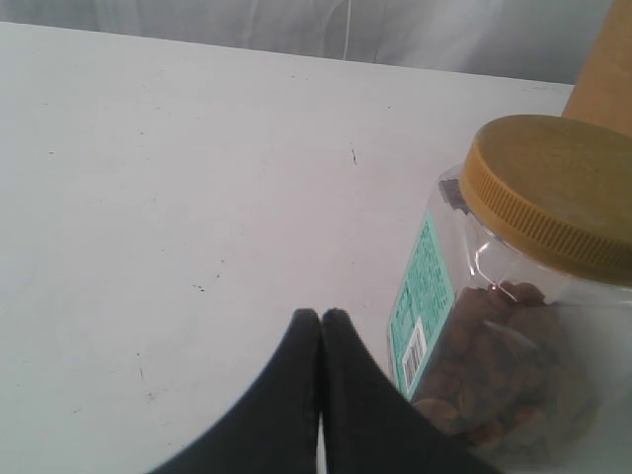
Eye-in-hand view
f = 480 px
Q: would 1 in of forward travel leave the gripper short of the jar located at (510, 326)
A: yep
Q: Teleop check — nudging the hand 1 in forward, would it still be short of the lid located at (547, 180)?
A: yep
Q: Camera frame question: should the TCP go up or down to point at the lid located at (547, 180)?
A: up
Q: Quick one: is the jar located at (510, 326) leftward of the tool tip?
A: nope
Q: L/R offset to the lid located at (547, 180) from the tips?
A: right by 3 in
